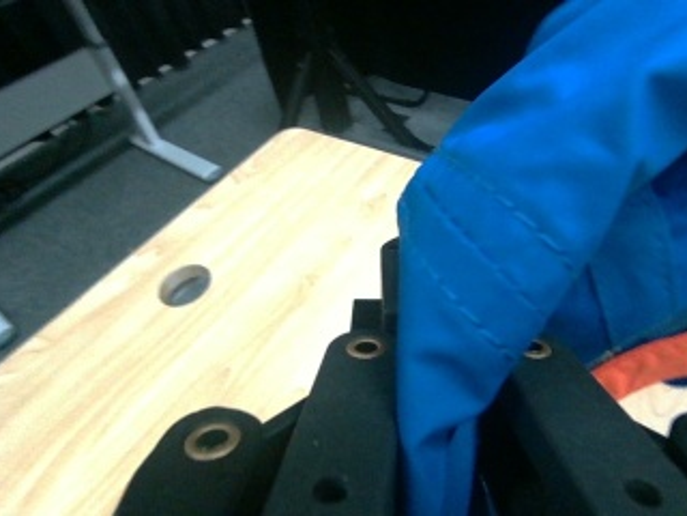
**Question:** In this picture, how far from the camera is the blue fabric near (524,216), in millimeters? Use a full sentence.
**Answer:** The blue fabric near (524,216) is at a depth of 60 millimeters.

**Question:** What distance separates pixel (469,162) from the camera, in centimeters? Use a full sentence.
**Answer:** Along the camera's viewing axis, pixel (469,162) is 6.8 centimeters out.

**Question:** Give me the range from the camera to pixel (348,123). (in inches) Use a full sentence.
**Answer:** From the viewpoint of this photo, pixel (348,123) is 64.6 inches away.

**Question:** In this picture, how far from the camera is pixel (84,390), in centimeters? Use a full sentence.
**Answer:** The camera is separated from pixel (84,390) by 39.2 centimeters.

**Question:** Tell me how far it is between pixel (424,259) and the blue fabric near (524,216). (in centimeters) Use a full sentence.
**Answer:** The 3D distance between pixel (424,259) and the blue fabric near (524,216) comes to 1.6 centimeters.

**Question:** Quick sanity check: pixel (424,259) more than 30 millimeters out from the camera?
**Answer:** yes

